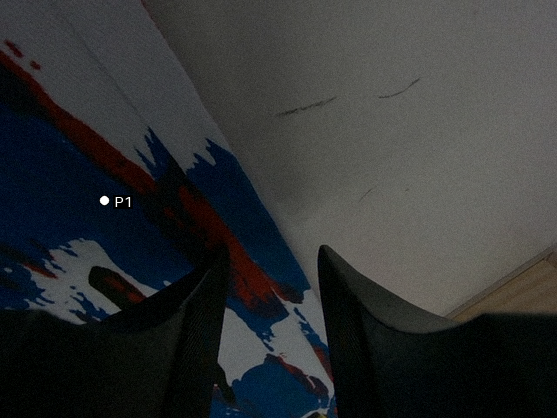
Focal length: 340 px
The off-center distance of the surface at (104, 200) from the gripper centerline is 2.1 inches to the left.
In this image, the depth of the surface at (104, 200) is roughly 4.3 inches.
